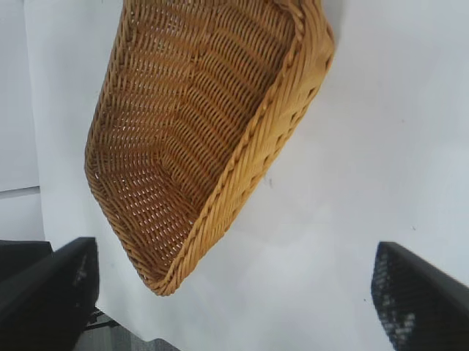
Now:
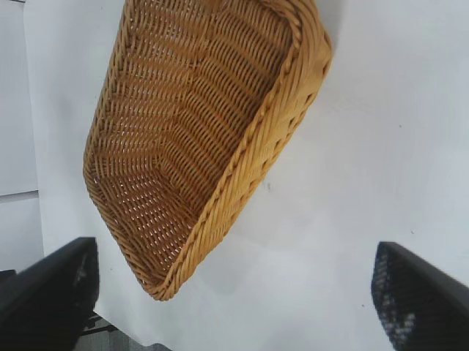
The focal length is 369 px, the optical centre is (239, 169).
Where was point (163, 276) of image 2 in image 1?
[165, 272]
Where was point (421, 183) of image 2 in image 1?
[425, 178]
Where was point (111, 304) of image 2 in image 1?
[112, 298]
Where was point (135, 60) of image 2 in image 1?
[136, 54]
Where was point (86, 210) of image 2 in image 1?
[88, 205]
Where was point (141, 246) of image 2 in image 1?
[142, 242]
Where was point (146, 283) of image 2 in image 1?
[147, 278]
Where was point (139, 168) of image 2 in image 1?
[140, 163]
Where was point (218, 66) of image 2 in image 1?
[220, 60]
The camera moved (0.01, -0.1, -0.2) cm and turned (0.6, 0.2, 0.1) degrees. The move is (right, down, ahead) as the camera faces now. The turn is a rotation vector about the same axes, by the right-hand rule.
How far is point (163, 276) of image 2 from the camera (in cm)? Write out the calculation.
In image 1: (165, 272)
Lens distortion: small
Without the rotation = (165, 272) rotated by (-0.6, -0.2, -0.1) degrees = (164, 276)
Parallax in x = 164 − 163 = 1 px, too small to triangulate
Estimated depth ≈ 32.7 cm
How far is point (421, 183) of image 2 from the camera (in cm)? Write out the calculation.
In image 1: (425, 178)
Lens distortion: small
Without the rotation = (425, 178) rotated by (-0.6, -0.2, -0.1) degrees = (423, 182)
Parallax in x = 423 − 421 = 2 px, too small to triangulate
Estimated depth ≈ 24.6 cm
